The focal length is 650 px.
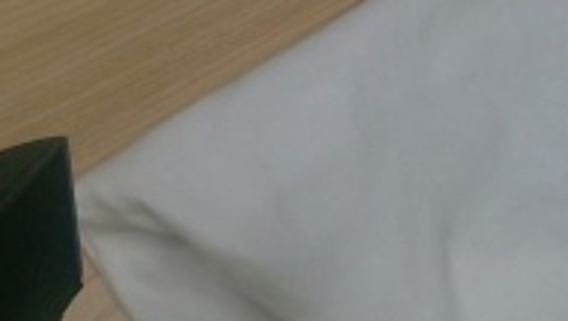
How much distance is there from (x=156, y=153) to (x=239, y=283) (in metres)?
0.045

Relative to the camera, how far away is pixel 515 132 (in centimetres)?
20.5

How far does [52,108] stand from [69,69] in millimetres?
15

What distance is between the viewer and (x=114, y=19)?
0.701 ft

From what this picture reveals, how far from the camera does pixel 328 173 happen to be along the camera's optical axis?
194 millimetres

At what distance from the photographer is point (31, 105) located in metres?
0.197

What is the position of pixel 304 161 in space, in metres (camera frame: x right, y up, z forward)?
(0.006, 0.000, 0.195)

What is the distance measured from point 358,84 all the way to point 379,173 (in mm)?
32

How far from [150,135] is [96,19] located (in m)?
0.052

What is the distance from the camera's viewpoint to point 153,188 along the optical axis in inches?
7.25

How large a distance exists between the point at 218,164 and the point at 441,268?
0.070 meters

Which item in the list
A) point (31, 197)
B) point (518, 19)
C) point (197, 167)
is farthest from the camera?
point (518, 19)

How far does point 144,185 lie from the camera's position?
184mm

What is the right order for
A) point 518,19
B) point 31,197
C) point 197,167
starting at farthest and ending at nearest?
point 518,19
point 197,167
point 31,197

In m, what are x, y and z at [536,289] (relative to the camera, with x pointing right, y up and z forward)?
(0.071, -0.036, 0.182)

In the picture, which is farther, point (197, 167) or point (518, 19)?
point (518, 19)

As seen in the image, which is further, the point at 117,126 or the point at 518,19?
the point at 518,19

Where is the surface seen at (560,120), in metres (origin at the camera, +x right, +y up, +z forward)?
(0.090, 0.013, 0.208)

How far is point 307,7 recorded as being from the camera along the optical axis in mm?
222

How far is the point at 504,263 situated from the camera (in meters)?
0.185

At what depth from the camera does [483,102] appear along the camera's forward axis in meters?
0.209

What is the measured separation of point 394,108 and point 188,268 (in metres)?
0.081

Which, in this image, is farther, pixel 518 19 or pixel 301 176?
pixel 518 19
